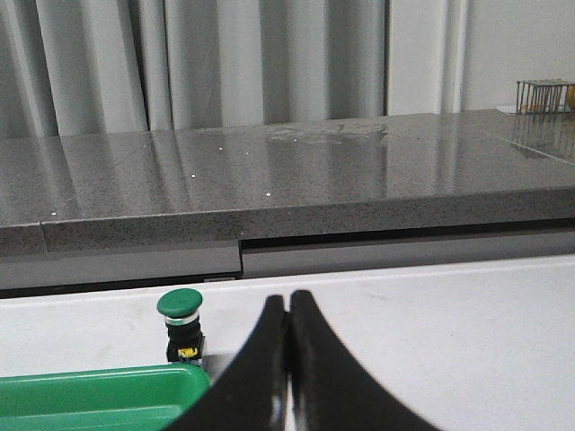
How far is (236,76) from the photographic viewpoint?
3.626 feet

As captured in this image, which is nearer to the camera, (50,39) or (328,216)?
(328,216)

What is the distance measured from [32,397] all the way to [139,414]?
9.2 centimetres

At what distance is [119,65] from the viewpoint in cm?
104.3

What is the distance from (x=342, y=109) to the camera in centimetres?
114.3

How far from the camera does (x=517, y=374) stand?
1.264 ft

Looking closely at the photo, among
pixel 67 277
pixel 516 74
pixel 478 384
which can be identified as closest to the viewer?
pixel 478 384

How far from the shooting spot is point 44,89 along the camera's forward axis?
1072mm

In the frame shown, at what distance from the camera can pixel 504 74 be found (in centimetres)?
110.2

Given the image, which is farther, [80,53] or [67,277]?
[80,53]

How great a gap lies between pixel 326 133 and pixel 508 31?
52.7 centimetres

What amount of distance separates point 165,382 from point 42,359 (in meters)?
0.153

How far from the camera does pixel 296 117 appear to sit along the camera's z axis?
3.818ft

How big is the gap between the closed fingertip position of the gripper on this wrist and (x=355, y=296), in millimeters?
410

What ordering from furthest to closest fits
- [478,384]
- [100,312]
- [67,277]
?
[67,277]
[100,312]
[478,384]

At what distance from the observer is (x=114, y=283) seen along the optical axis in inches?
22.52

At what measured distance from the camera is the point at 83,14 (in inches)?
40.49

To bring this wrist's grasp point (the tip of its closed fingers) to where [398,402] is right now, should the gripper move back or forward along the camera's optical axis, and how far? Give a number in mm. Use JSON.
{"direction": "back", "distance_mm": 49}

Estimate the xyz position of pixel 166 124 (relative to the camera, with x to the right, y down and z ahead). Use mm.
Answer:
(-293, -201, 1102)

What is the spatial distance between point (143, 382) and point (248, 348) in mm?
331

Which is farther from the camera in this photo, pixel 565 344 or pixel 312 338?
pixel 565 344

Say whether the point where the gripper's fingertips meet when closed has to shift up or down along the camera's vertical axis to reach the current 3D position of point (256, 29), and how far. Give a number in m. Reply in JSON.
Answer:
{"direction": "up", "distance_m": 0.442}

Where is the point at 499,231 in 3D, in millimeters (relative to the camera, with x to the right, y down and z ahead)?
(274, 33, 570)

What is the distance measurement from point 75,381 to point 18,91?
3.091ft

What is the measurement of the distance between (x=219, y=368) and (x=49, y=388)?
14.1 centimetres

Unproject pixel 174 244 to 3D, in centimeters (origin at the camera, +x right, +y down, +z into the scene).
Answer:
(-13.4, 4.8, 54.0)

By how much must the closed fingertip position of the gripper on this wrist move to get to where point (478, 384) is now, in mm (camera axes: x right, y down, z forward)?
(160, 119, 260)
